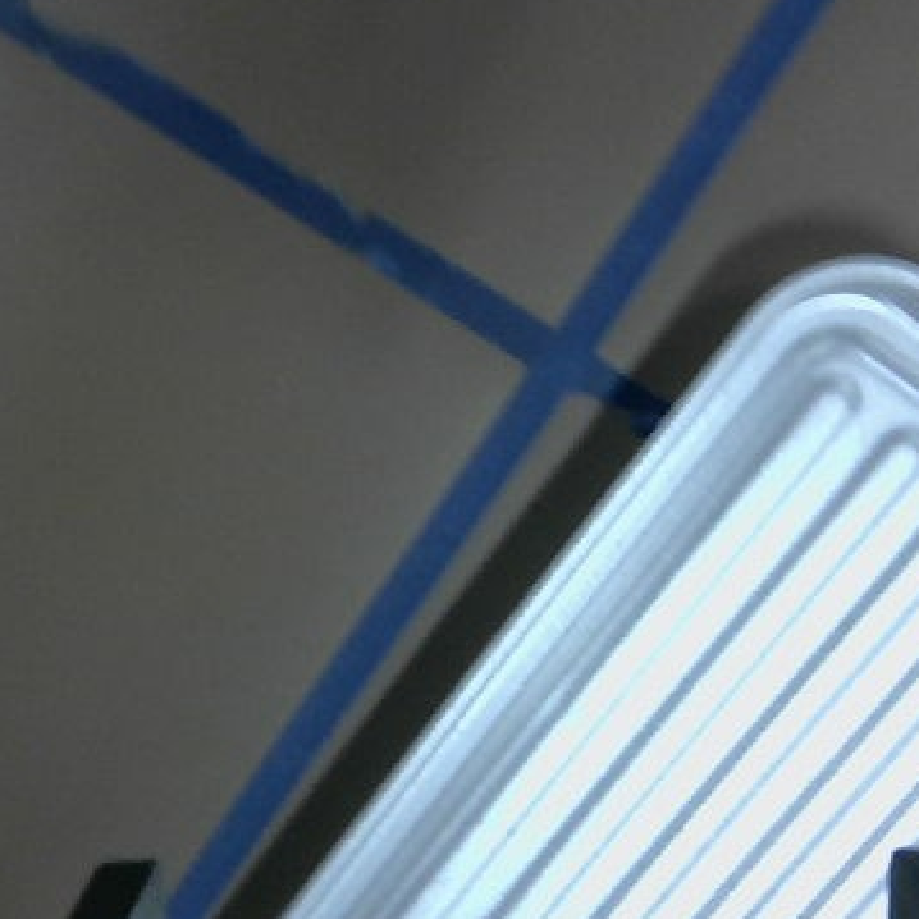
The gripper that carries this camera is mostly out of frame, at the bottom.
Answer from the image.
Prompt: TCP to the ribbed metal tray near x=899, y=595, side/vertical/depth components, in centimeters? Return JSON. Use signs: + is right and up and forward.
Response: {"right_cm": 9.1, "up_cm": 1.5, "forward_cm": 10.5}

